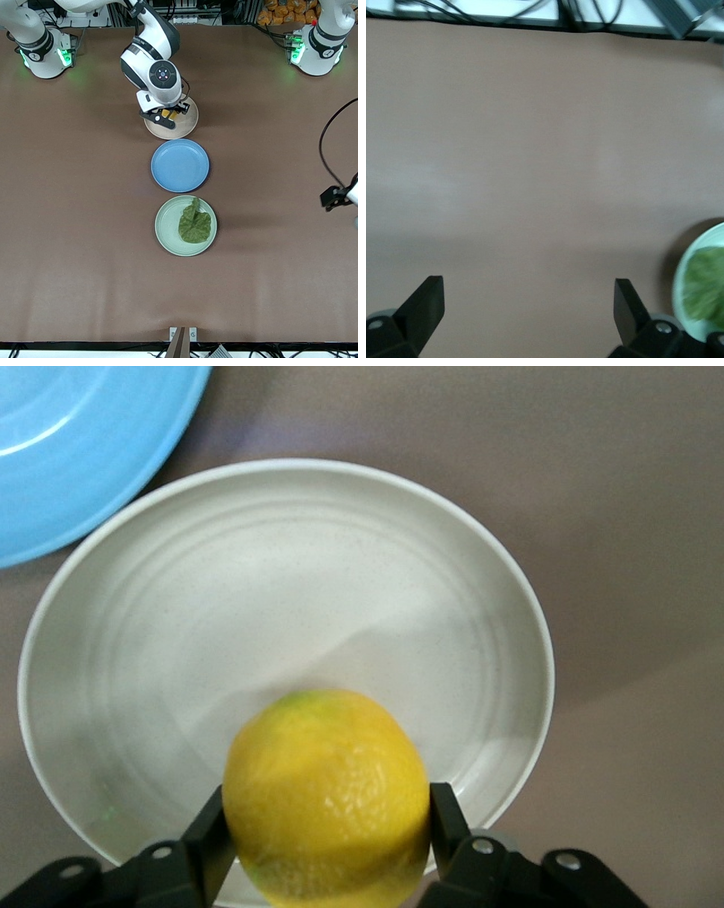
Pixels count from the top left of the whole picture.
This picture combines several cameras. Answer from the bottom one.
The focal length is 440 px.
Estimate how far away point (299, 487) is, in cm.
14.9
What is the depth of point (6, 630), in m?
0.17
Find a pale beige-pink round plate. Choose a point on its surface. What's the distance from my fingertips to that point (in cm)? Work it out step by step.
Where the fingertips would meet: pixel (336, 797), depth ≈ 16.4 cm
Pale beige-pink round plate: pixel (147, 648), depth ≈ 17.2 cm
Ahead = object depth - fingertip depth = 17.2 - 16.4 = 0.8 cm
Right of the fingertips ≈ -7.5 cm
Down from the fingertips ≈ -5.6 cm
Total distance = sqrt(ahead^2 + right^2 + down^2) = sqrt(0.8^2 + (-7.5)^2 + (-5.6)^2) = 9.4 cm
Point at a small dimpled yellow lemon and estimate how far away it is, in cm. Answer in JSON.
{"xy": [327, 795], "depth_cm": 12.0}
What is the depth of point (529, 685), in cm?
18.1
